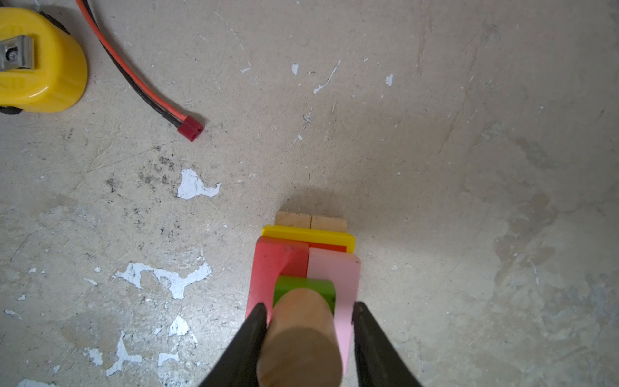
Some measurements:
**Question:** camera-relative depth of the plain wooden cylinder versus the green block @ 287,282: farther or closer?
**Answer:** closer

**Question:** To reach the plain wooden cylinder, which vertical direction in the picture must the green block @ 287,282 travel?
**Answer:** down

